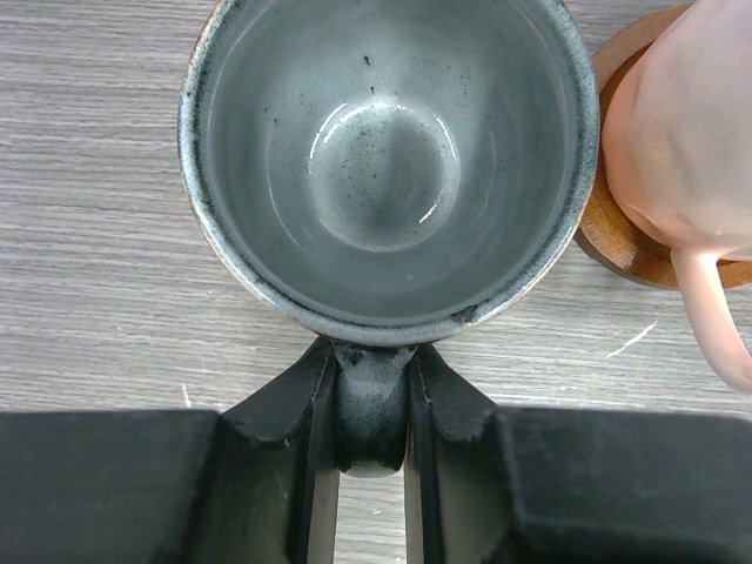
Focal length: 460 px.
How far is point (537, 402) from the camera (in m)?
0.189
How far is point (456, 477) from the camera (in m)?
0.051
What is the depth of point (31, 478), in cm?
3.1
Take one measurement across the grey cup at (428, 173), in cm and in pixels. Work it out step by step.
Physical span ≈ 7.9 cm
Edges: (183, 173), (593, 173)
Span in the image = 593 - 183 = 410 px
